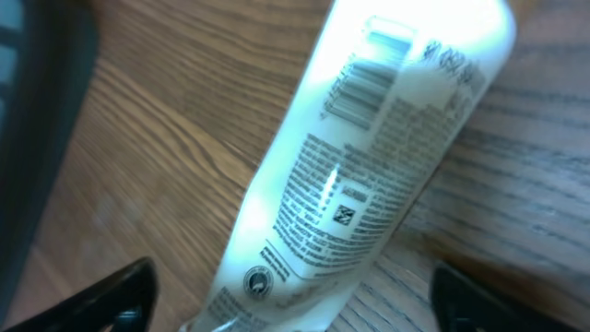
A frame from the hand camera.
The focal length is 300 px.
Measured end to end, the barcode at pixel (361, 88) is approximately 0.8 in.
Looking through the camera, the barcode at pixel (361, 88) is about 2.7 in away.
